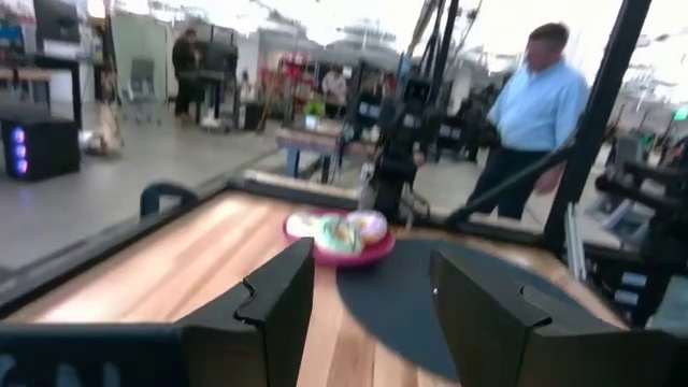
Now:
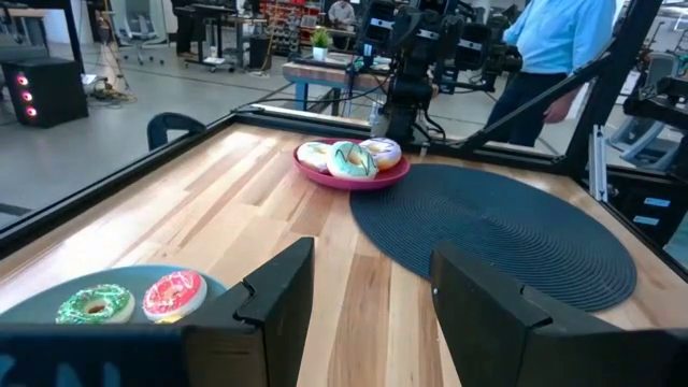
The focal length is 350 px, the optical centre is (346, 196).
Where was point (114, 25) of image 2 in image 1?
[117, 86]
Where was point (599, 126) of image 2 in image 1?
[573, 203]
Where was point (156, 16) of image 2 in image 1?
[158, 80]
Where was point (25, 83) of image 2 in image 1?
[21, 139]
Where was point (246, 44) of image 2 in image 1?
[242, 108]
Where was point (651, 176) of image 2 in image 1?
[626, 254]
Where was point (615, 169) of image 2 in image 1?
[591, 246]
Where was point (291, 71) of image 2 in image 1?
[284, 140]
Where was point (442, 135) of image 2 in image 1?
[426, 210]
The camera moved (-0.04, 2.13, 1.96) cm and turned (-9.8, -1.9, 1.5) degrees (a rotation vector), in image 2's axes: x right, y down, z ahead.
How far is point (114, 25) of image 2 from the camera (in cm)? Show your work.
In image 1: (117, 86)
Lens distortion: small
Without the rotation = (117, 86) rotated by (9.8, 1.9, -1.5) degrees = (114, 26)
Disparity in y = 26 - 25 = 1 px, too small to triangulate
Depth by eye ~ 394.4 cm
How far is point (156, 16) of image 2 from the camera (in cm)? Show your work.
In image 1: (158, 80)
Lens distortion: small
Without the rotation = (158, 80) rotated by (9.8, 1.9, -1.5) degrees = (156, 17)
Disparity in y = 17 - 16 = 1 px, too small to triangulate
Depth by eye ~ 438.1 cm
